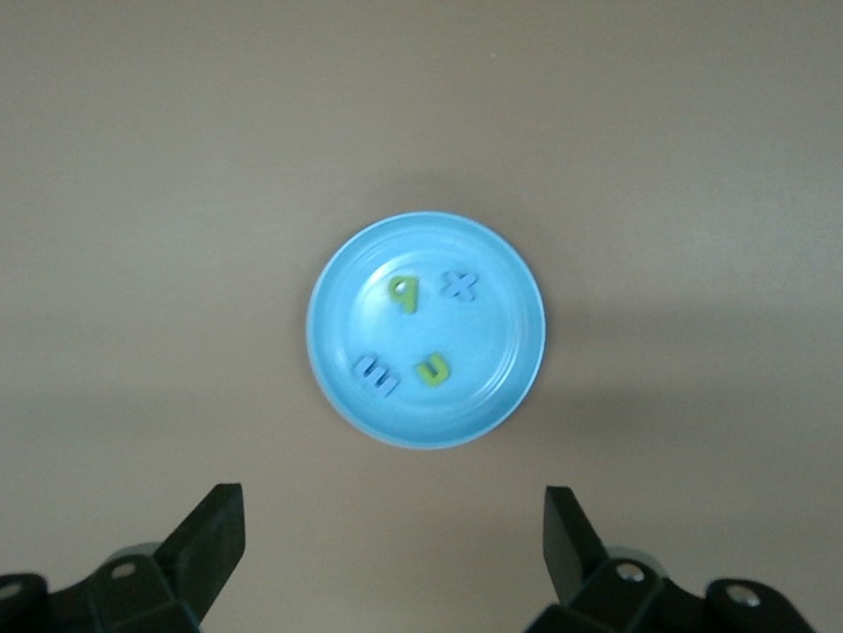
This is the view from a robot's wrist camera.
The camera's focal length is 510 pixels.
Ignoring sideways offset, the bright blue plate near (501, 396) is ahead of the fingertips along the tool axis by 27.8 cm.
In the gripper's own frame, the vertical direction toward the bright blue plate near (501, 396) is down.
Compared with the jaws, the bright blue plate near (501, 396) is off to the right.
